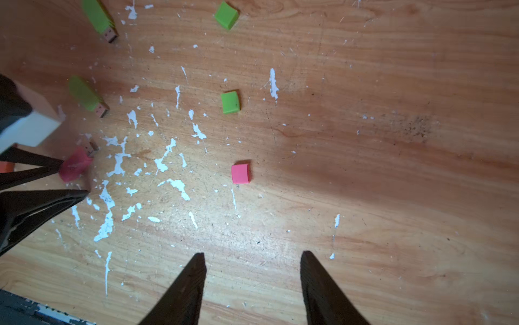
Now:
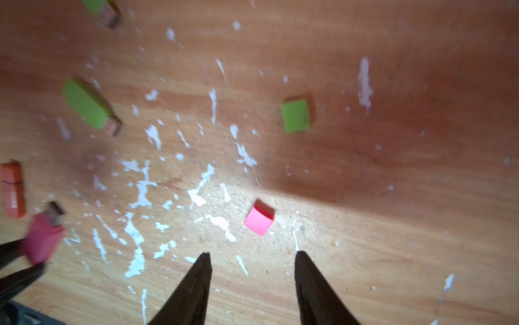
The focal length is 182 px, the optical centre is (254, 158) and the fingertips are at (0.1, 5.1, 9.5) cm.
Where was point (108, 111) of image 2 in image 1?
[100, 99]
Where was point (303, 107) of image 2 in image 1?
[234, 96]
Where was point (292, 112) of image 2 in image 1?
[226, 99]
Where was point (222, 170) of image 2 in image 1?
[182, 143]
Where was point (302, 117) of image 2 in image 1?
[234, 102]
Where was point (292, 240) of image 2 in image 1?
[230, 195]
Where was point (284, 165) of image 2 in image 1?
[224, 137]
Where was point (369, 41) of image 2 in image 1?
[274, 59]
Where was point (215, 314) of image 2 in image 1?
[169, 270]
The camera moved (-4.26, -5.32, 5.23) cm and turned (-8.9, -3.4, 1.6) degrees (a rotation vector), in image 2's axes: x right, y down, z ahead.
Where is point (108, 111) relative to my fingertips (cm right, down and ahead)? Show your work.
In image 1: (100, 99)
Lens distortion: small
Corrected for the turn = (100, 99) rotated by (8.9, 3.4, -1.6) degrees = (107, 74)
Shift in y = 74 - 111 = -37 px
Pixels from centre = 74 - 158 = -84 px
Depth = (focal length * move down - pixels from centre * move ahead) / shift = (182 * (-5.32) - (-84) * 5.23) / (-37) = (-968.24 - (-439.32)) / (-37) = -528.92 / (-37) = 14.3 cm
Right of the camera ≈ -11.5 cm
Down from the camera ≈ -3.4 cm
Offset = (right, down, depth) - fingertips = (-11.5, -3.4, 14.3) - (0.1, 5.1, 9.5) = (-11.6, -8.5, 4.8) cm
Would the fingertips close on that exact spot? no
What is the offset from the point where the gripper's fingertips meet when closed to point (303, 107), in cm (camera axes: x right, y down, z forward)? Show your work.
In image 1: (234, 96)
Lens distortion: small
Corrected for the turn = (234, 96) rotated by (8.9, 3.4, -1.6) degrees = (242, 63)
Shift in x = 242 - 303 = -61 px
Pixels from centre = 242 - 254 = -12 px
Depth = (focal length * move right - pixels from centre * move ahead) / shift = (182 * (-4.26) - (-12) * 5.23) / (-61) = (-775.32 - (-62.76)) / (-61) = -712.56 / (-61) = 11.7 cm
Right of the camera ≈ 3.2 cm
Down from the camera ≈ -3.1 cm
Offset = (right, down, depth) - fingertips = (3.2, -3.1, 11.7) - (0.1, 5.1, 9.5) = (3.1, -8.2, 2.2) cm
Would the fingertips close on that exact spot? no
